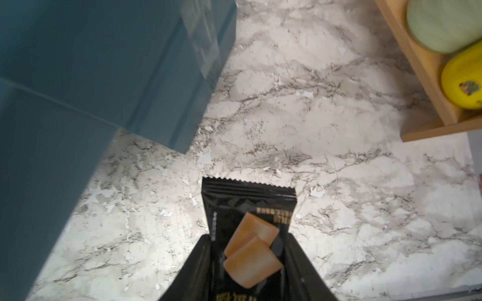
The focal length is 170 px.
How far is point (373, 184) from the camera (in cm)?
28.1
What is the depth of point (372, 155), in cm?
28.7
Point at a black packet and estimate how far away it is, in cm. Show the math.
Pixel: (231, 198)
Endpoints: (210, 239), (286, 239)
Size in the image = 286 − 210 = 76 px
Real size ≈ 3.2 cm
Depth = focal length × real size ÷ size in the image = 170 × 3.2 ÷ 76 = 7.2 cm
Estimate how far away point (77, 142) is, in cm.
9.5
